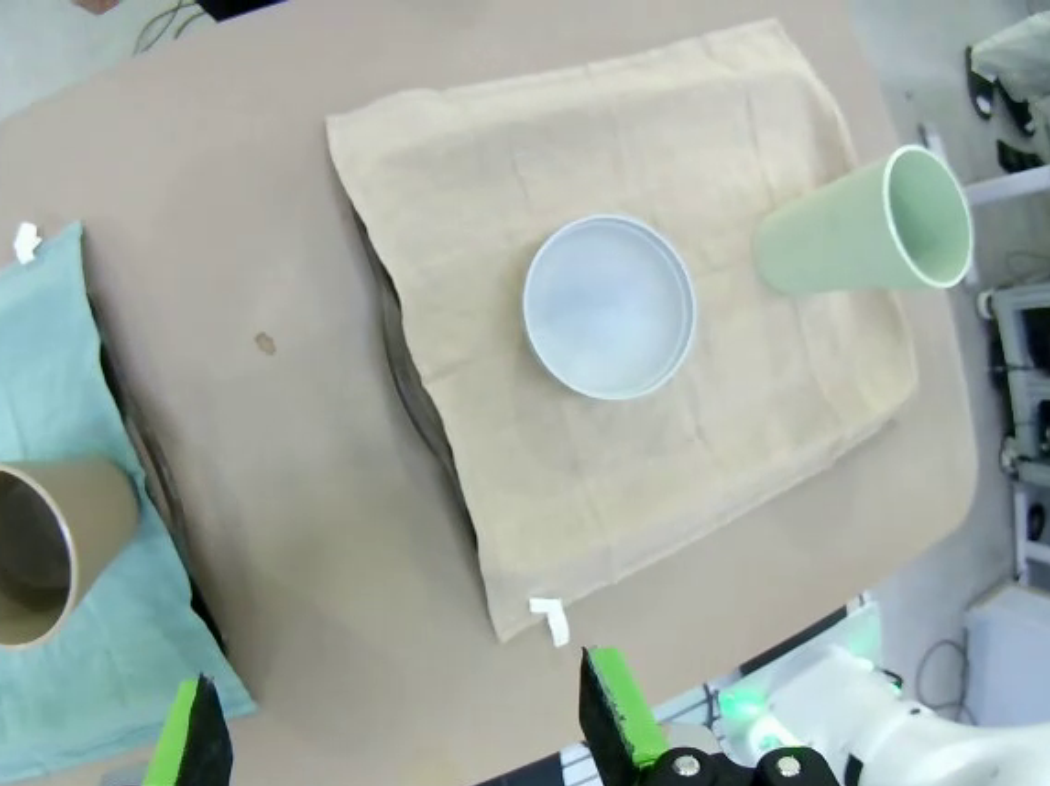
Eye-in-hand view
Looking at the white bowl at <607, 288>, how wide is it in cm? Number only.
11.2

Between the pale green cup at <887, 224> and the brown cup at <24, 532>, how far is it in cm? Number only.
55.9

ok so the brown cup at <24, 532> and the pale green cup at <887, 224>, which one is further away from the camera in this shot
brown cup

